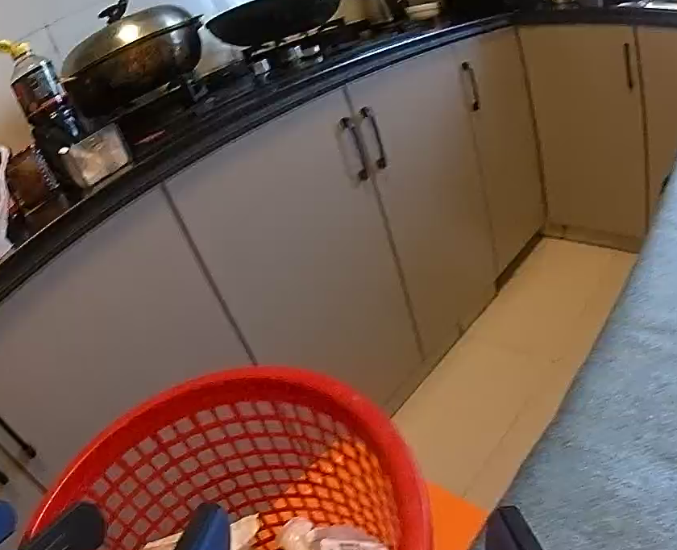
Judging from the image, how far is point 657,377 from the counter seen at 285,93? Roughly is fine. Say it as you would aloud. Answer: Twenty-eight inches
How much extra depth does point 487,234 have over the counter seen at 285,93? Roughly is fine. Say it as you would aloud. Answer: Twenty-one inches
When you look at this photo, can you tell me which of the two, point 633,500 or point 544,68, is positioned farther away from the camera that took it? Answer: Point 544,68
